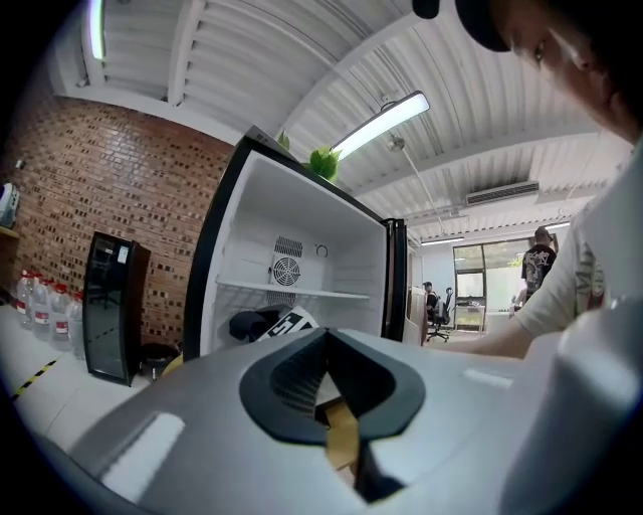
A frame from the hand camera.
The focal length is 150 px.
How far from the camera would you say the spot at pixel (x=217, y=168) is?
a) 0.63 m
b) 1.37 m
b
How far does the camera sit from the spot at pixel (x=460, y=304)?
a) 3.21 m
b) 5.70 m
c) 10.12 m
a
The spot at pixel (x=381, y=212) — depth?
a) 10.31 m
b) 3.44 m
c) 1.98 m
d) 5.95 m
b
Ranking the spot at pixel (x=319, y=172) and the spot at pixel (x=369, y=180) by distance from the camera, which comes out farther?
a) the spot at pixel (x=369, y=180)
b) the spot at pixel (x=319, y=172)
a
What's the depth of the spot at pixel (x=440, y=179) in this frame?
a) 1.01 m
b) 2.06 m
b
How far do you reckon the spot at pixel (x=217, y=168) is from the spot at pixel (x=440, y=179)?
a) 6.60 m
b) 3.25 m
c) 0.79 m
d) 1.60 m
b
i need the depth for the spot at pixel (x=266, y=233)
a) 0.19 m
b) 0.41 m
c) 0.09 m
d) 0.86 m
b
